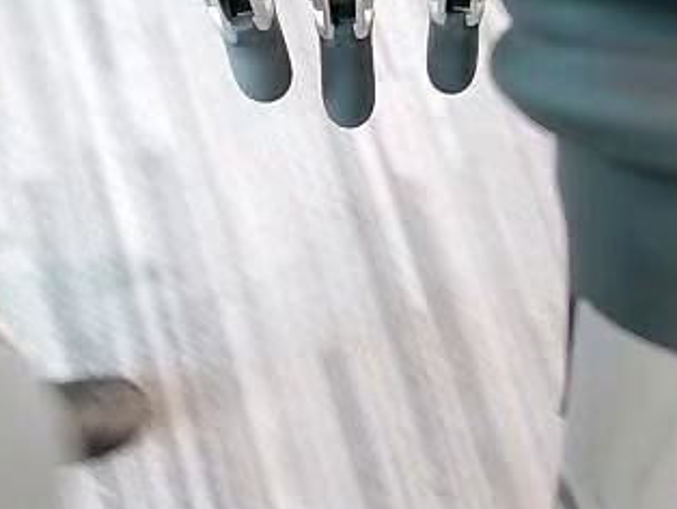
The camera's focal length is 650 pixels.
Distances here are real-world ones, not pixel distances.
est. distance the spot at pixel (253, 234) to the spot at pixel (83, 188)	6.0 in
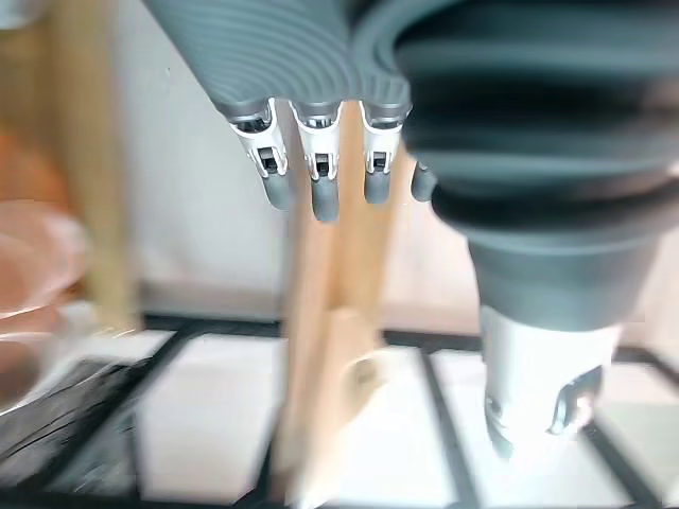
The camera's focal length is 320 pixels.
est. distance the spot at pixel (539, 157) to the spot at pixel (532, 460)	3.7 in
